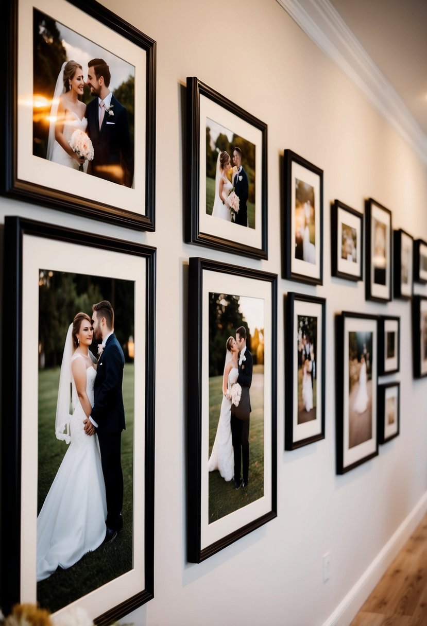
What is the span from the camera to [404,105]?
146 inches

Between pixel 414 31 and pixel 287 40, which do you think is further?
pixel 414 31

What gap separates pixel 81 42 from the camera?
1.20 metres

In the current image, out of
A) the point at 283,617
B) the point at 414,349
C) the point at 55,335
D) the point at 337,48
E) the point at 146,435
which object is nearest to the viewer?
the point at 55,335

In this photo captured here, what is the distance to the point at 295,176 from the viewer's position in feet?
7.39

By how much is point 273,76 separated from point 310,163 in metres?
0.42

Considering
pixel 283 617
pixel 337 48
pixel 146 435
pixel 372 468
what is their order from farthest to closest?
1. pixel 372 468
2. pixel 337 48
3. pixel 283 617
4. pixel 146 435

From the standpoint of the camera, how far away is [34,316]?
3.49 ft

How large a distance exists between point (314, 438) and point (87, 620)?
171cm

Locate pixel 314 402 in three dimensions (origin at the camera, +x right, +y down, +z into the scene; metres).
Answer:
(0.44, 0.39, 2.43)

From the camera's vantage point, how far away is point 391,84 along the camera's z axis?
3361 millimetres

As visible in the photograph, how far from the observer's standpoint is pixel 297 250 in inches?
88.8

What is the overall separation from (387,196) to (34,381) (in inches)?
121

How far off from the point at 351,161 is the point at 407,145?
1379 mm

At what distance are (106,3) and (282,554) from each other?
194 cm

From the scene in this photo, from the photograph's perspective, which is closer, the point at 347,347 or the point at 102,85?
the point at 102,85

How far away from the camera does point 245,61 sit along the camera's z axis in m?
1.94

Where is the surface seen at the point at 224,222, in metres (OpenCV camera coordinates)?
(0.04, -0.28, 1.72)

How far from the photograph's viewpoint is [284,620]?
2158 mm

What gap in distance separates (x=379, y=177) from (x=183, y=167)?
2.21m

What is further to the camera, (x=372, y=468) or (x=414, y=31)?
(x=372, y=468)

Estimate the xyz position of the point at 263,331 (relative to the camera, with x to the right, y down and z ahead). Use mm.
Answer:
(178, 66, 1953)

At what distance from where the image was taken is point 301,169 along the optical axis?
2309mm
